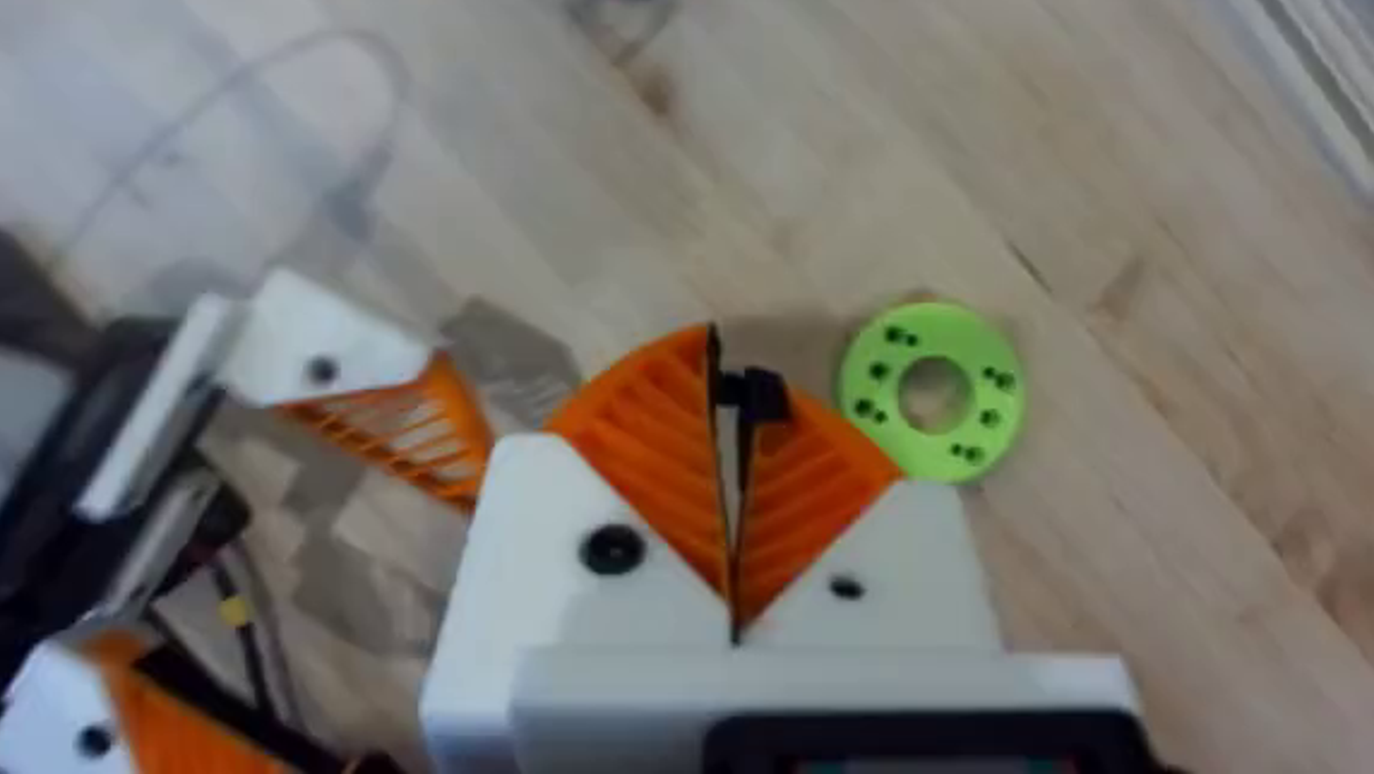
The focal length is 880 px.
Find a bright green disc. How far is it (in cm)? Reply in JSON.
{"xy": [923, 330], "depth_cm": 42.0}
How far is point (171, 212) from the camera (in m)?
0.441
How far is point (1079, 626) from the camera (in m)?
0.439
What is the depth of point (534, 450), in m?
0.164
